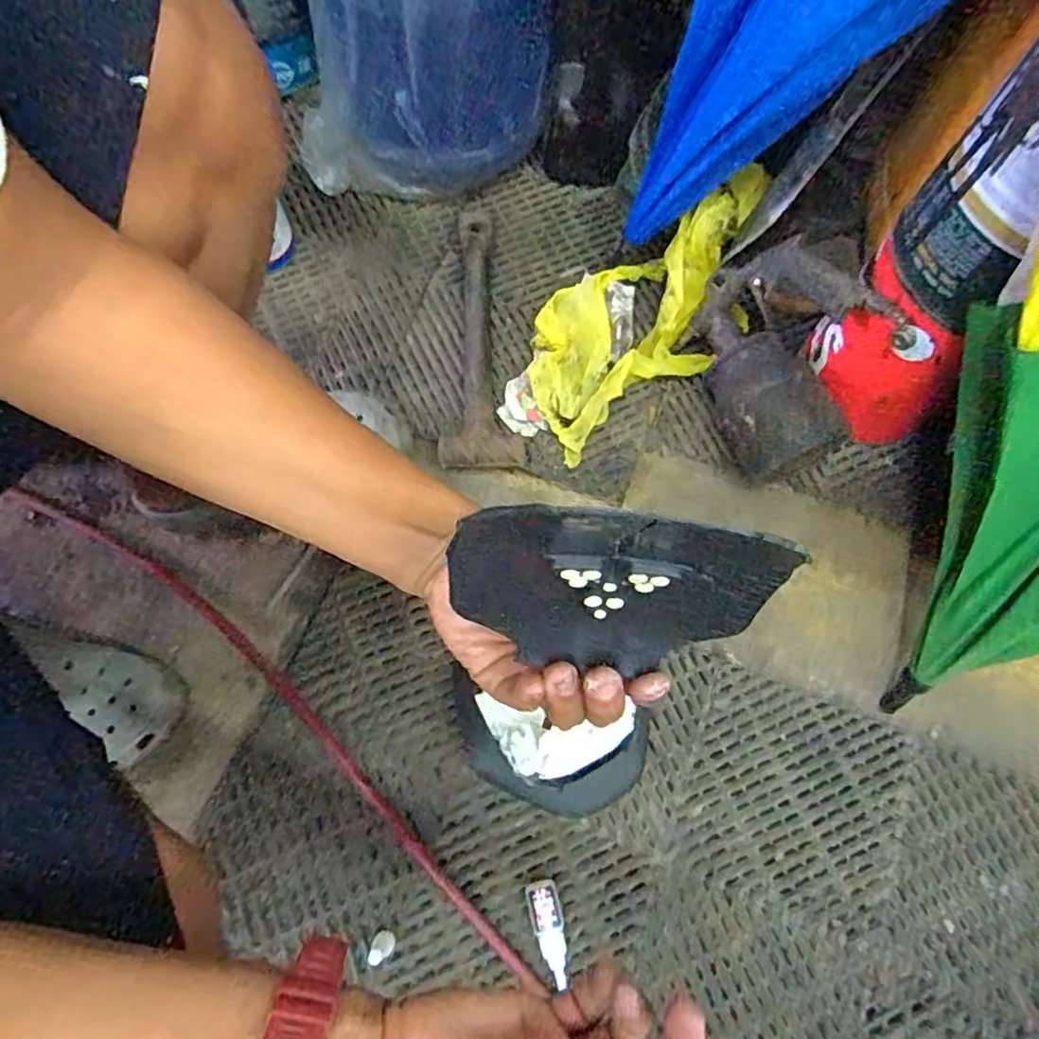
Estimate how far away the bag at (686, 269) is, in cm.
73.6
